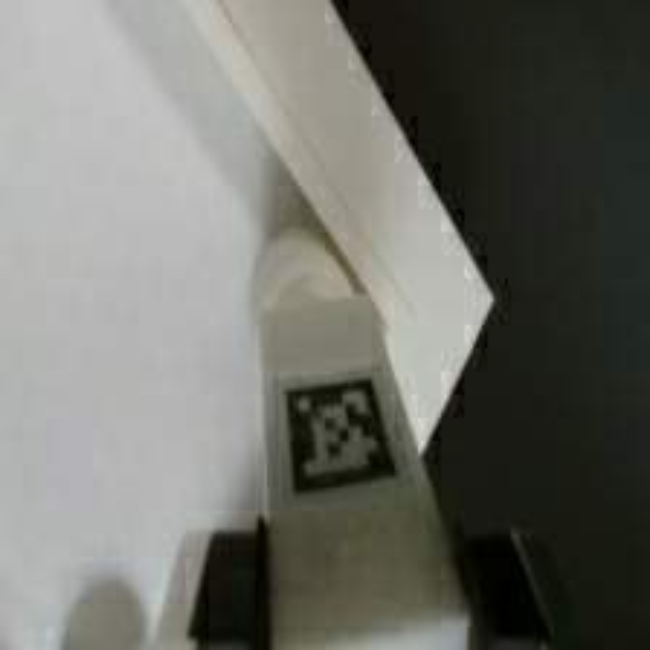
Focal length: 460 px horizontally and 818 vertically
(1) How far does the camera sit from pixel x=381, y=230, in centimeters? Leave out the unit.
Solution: 14.1
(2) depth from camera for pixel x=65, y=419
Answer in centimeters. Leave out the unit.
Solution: 15.0
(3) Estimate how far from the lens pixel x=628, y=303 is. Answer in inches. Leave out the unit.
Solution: 8.1
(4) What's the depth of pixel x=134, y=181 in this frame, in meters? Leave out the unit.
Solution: 0.144
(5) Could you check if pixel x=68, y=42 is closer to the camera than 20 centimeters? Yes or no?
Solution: yes
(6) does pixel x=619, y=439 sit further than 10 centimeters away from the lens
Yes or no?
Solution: yes
